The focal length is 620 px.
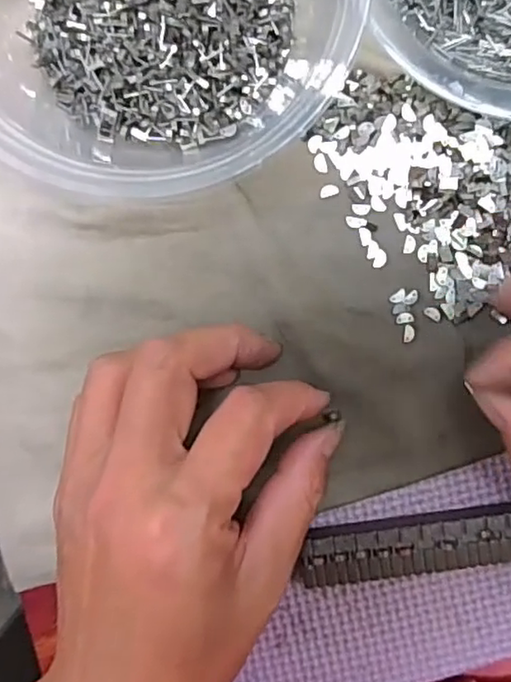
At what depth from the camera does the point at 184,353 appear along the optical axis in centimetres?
19.5

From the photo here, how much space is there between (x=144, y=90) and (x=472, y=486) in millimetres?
187

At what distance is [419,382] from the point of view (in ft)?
0.743

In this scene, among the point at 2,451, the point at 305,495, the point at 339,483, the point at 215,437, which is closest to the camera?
the point at 215,437

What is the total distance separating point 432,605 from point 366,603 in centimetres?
2.5

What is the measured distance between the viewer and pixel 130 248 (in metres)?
0.227

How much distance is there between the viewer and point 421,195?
0.702 ft

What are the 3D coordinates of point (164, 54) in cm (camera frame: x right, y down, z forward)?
(-3.1, -9.9, 20.9)

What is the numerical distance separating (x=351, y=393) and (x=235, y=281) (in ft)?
0.193

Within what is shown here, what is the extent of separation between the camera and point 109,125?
219 millimetres

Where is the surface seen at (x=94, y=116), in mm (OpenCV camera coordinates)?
(-56, -80, 219)

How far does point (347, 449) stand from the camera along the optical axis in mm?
232

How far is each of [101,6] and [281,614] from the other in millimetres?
229

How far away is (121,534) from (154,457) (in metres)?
0.022

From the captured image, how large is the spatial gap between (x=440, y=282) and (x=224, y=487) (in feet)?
0.339

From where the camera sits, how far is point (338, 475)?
0.233 m

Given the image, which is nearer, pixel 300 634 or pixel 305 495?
pixel 305 495

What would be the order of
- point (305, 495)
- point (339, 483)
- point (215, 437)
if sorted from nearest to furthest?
point (215, 437)
point (305, 495)
point (339, 483)

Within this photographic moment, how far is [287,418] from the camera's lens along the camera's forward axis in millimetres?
200

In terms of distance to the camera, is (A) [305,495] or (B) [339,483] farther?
(B) [339,483]

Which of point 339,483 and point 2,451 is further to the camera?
point 2,451

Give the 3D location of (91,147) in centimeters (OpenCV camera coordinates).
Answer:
(-5.8, -7.0, 22.3)

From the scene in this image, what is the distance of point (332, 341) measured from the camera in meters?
0.226
